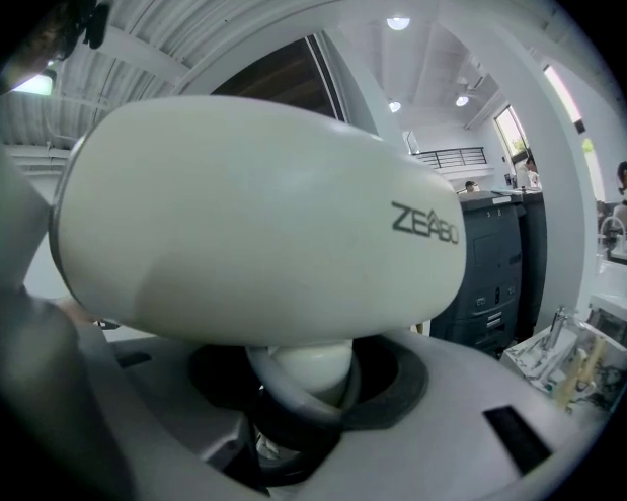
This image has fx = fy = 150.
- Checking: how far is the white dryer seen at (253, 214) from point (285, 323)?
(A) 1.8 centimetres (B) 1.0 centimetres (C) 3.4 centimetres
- C
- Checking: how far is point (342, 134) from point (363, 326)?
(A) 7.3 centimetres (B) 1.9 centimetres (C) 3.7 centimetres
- A
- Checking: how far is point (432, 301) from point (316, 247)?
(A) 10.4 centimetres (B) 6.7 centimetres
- B
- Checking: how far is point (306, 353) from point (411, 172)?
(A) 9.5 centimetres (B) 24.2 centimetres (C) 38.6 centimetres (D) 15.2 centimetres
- A
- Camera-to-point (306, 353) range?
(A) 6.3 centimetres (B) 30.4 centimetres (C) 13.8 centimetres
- A
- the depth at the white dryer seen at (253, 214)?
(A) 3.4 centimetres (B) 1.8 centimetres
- A
